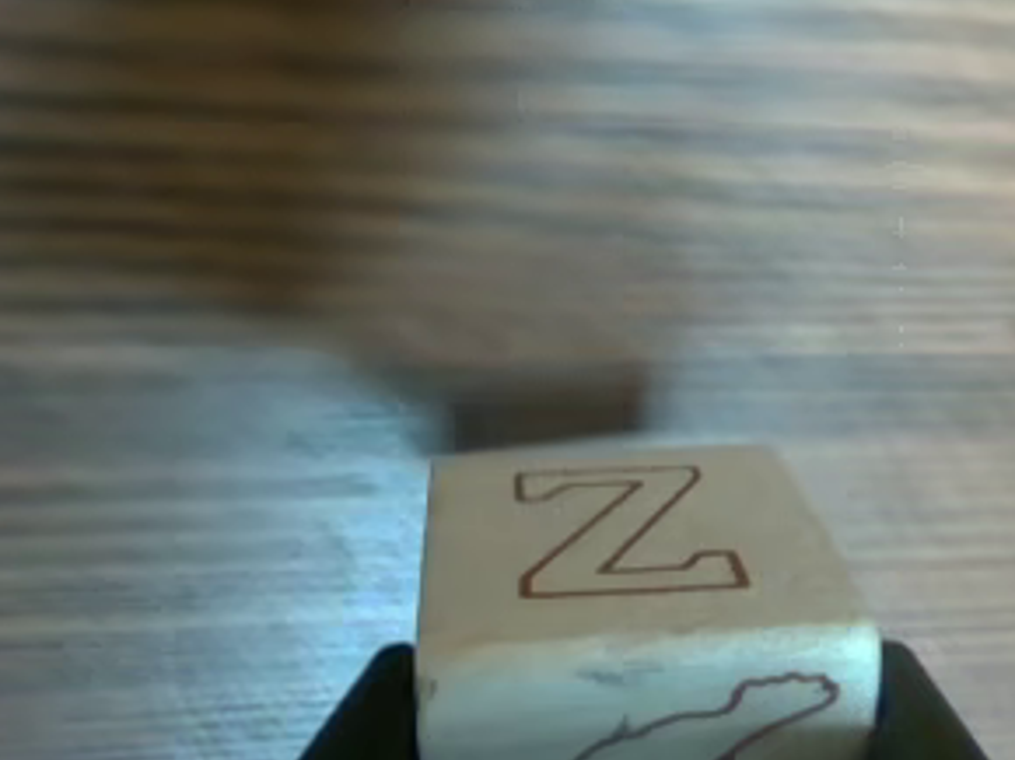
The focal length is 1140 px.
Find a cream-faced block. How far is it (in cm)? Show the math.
Pixel: (649, 642)
Edge pixels: (421, 691), (876, 691)
Apparent size = 876 - 421 = 455 px
Physical size ≈ 3.0 cm
Depth = focal length * physical size / apparent size = 1140 * 3.0 / 455 = 7.5 cm
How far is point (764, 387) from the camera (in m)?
0.126
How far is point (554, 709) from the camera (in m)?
0.074
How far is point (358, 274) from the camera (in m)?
0.113
